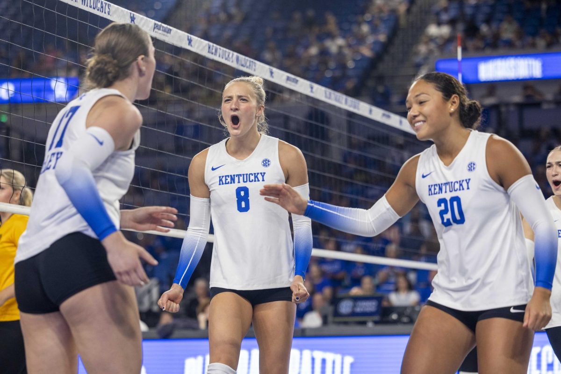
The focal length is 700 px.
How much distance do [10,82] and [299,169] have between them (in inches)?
520

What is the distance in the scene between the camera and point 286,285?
4242 millimetres

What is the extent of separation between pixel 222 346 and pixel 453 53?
46.4ft

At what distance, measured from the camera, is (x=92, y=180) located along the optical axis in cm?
261

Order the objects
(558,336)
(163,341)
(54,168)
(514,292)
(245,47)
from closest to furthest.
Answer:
1. (54,168)
2. (514,292)
3. (558,336)
4. (163,341)
5. (245,47)

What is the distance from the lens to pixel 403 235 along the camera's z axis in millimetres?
13172

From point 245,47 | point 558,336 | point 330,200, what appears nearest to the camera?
point 558,336

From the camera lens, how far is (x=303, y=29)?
827 inches

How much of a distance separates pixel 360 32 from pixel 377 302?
43.9 ft

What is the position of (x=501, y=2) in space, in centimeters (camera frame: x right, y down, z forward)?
(594, -496, 1889)

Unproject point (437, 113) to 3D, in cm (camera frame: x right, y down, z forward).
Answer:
(83, -39, 372)

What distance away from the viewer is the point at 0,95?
55.9ft

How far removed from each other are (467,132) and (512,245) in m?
0.66

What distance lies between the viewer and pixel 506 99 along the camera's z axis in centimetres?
1633

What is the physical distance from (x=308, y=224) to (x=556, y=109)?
12.4 m

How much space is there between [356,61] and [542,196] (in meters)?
15.4

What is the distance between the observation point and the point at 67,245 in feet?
8.76

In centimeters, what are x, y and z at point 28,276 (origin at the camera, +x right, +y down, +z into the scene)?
(-97, 35, 271)

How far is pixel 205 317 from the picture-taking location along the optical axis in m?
9.45

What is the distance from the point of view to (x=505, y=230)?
3.54m

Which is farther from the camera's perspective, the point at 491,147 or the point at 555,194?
the point at 555,194

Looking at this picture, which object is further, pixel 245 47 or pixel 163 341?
pixel 245 47

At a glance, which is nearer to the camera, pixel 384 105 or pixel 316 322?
pixel 316 322
